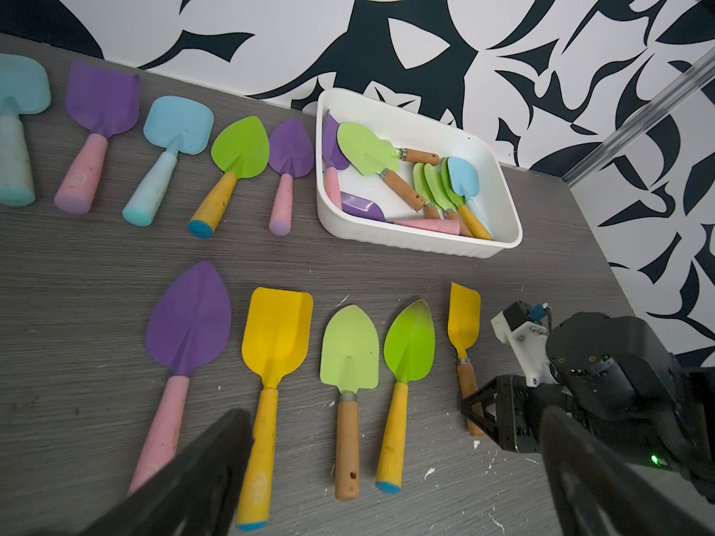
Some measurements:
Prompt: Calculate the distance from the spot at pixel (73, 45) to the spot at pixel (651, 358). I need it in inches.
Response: My estimate is 29.0 inches.

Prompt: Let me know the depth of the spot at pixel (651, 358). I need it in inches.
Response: About 7.2 inches.

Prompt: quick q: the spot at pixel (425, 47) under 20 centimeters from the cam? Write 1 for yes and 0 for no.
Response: 0

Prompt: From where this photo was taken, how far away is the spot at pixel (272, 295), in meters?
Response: Roughly 0.352 meters from the viewpoint.

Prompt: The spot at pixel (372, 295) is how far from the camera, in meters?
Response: The depth is 0.419 meters.

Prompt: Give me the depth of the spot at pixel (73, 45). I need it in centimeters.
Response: Estimated at 45.3 centimeters.

